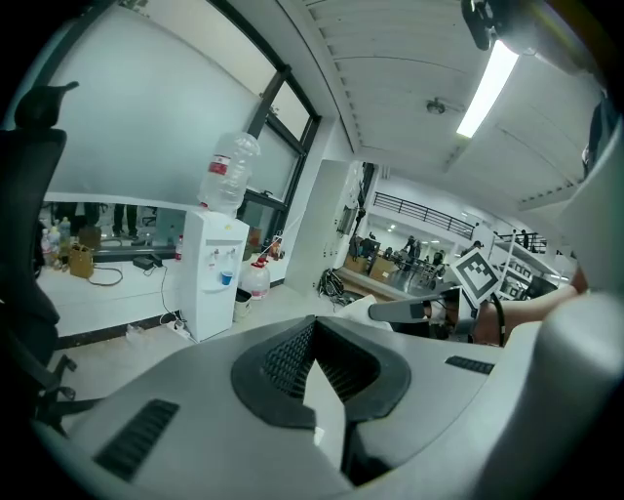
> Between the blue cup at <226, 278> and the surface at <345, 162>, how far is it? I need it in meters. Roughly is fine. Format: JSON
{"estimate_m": 1.9}
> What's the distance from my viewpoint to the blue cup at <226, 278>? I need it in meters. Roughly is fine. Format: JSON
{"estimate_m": 0.8}
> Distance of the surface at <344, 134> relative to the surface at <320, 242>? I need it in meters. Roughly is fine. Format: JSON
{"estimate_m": 2.1}
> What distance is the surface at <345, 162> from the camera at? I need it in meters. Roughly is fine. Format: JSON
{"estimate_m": 1.8}
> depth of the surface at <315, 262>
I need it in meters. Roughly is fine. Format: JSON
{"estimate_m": 1.9}
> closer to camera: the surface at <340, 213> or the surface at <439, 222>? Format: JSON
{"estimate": "surface at <340, 213>"}
